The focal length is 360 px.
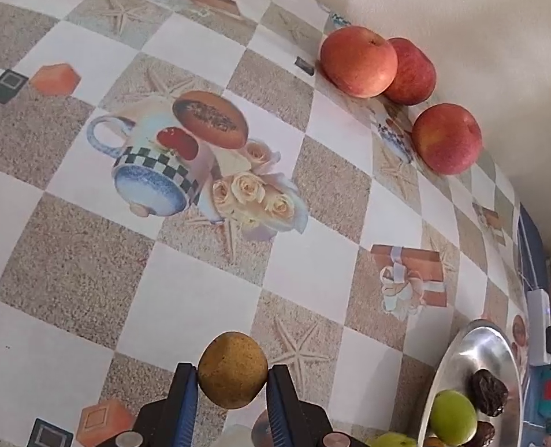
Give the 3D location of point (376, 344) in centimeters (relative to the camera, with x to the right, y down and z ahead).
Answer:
(7.3, 8.2, 23.5)

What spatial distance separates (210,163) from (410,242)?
17.6cm

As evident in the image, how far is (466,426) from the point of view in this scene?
217 mm

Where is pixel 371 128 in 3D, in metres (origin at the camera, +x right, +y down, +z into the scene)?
(0.090, -0.089, 0.316)

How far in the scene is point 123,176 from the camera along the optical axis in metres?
0.18

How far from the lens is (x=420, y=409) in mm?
241

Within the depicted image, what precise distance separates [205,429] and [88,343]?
7.3cm

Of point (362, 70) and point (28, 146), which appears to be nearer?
point (28, 146)

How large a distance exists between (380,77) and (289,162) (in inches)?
5.26

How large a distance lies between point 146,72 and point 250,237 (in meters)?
0.13

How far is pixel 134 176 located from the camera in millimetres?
183

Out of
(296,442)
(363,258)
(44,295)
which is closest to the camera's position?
(296,442)

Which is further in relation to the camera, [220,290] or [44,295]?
[220,290]

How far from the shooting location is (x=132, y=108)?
0.639 feet

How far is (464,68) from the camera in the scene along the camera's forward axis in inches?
16.04

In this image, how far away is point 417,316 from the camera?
0.27 m

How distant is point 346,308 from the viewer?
0.23 m

